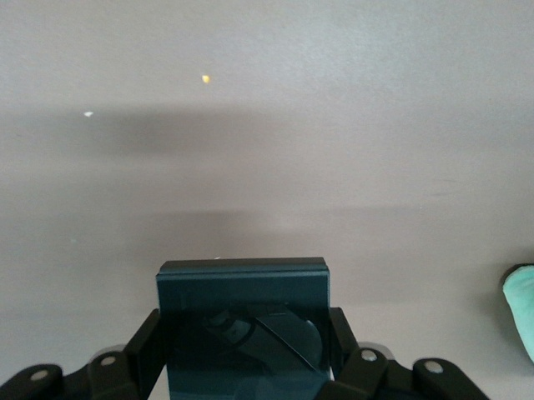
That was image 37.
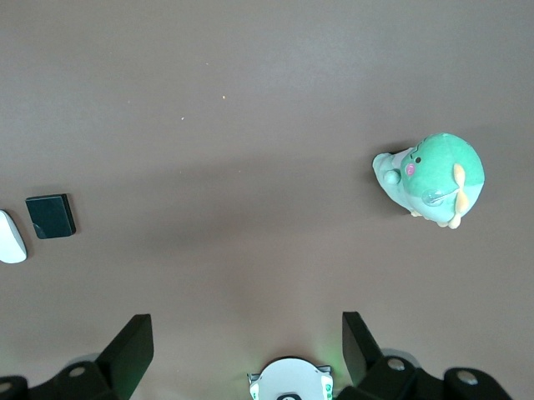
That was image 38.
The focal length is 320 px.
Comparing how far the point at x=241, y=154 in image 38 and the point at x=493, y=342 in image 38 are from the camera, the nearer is the point at x=241, y=154 in image 38.
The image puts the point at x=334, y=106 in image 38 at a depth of 56 cm.
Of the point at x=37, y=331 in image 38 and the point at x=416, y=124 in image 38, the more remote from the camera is the point at x=37, y=331 in image 38.
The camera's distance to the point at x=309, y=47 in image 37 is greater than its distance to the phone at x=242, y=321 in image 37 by 8 cm.
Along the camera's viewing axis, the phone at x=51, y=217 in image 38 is 61 cm out.
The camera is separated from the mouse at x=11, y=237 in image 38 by 63 cm.
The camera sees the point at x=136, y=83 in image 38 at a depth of 55 cm.
